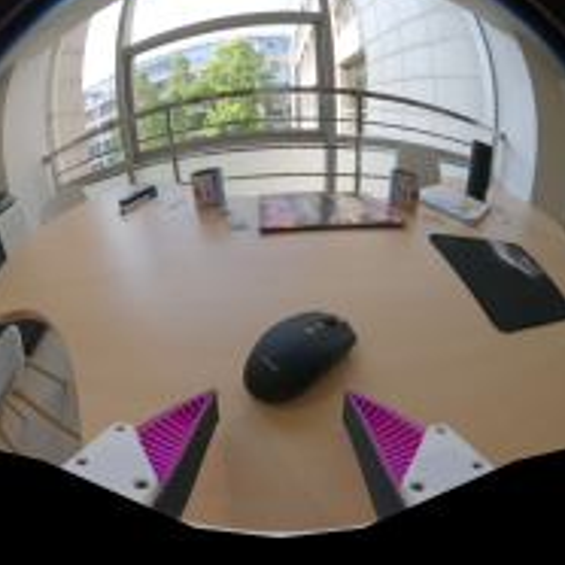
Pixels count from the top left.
### what depth is the light wooden table at (183, 277) at
Measure in metres. A rough figure will do. Answer in a sentence.
Seen from the camera, the light wooden table at (183, 277) lies at a depth of 0.35 meters.

### the depth at the monitor at (478, 171)? Measure in metres. A rough figure will do. Answer in a sentence.
The estimated depth of the monitor at (478, 171) from the camera is 0.63 meters.

### how far between the light wooden table at (183, 277) and the black computer mouse at (299, 353)
Measure in metres. A rough figure will do. Answer in a sentence.
The light wooden table at (183, 277) and the black computer mouse at (299, 353) are 0.22 meters apart.

